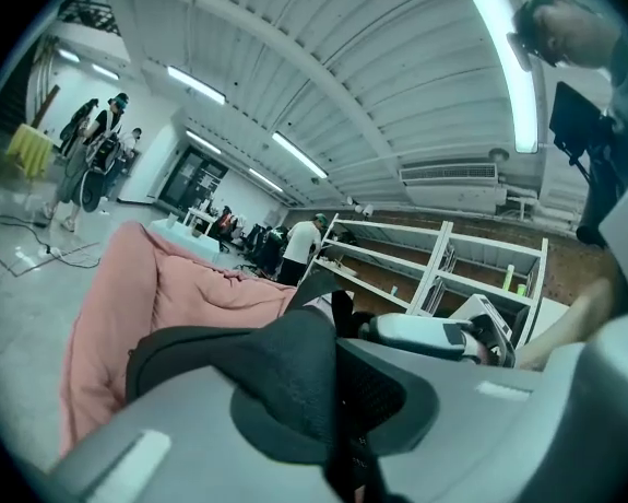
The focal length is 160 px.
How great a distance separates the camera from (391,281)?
2397 mm

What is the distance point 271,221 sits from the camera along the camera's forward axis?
223.91 inches

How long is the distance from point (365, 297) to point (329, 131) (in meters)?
2.874

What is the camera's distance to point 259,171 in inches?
195.24

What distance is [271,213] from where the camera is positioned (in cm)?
566.8

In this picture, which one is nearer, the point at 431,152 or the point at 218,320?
the point at 218,320

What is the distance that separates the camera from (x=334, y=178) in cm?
378.0

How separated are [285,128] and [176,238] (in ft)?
9.448

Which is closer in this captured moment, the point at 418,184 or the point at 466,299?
the point at 466,299

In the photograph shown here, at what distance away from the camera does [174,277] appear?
1.049ft

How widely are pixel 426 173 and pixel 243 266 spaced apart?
4.305 m

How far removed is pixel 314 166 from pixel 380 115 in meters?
1.547

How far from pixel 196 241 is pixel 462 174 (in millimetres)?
2925

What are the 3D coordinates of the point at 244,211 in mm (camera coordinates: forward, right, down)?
(5446, -2413, -1378)

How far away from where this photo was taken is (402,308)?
2.071 meters

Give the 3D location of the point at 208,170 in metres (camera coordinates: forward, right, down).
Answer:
(4.875, -3.642, -2.787)

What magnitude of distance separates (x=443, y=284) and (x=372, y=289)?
93.3cm

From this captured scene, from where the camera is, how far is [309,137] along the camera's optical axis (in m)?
2.774

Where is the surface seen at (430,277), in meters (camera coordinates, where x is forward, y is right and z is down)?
(1.412, 1.169, 0.253)

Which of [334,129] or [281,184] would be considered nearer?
[334,129]

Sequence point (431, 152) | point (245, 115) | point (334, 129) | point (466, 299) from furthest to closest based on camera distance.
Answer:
point (245, 115) → point (334, 129) → point (431, 152) → point (466, 299)

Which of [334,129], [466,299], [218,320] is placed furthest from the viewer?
[334,129]

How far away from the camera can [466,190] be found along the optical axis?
4.951 feet
